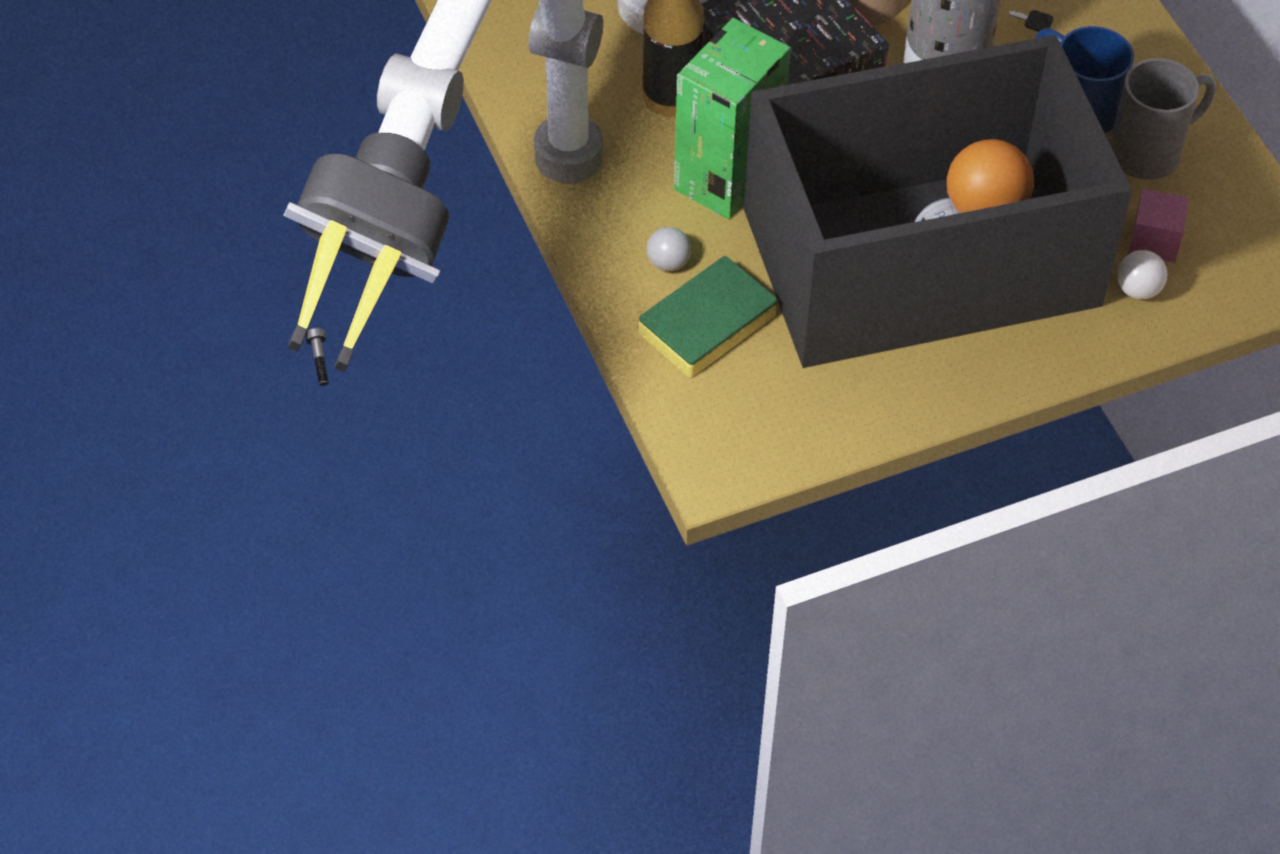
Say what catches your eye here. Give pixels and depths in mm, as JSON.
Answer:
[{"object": "key", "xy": [1035, 19], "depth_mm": 2657}, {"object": "mug", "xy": [1157, 116], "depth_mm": 2460}]

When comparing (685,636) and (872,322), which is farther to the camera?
(685,636)

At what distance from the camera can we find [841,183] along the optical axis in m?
2.490

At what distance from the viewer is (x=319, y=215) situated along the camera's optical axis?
79.35 inches

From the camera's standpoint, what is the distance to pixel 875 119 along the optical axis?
2.425 m

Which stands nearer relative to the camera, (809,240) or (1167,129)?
(809,240)

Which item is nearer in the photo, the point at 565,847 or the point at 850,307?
the point at 850,307

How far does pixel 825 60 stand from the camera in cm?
254.8

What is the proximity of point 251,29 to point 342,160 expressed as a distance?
1982 millimetres

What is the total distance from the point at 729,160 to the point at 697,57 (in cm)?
10.4

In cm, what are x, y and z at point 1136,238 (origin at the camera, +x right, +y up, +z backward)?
(47.9, 18.2, -245.7)

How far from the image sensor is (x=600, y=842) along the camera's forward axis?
123.39 inches

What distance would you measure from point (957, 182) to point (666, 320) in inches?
11.85

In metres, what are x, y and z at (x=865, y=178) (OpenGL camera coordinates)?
(0.221, 0.243, -2.494)

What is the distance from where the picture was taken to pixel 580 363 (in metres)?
3.561

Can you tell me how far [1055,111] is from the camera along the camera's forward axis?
7.941ft

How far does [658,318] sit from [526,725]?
3.200 ft

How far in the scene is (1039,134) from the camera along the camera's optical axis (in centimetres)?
247.8
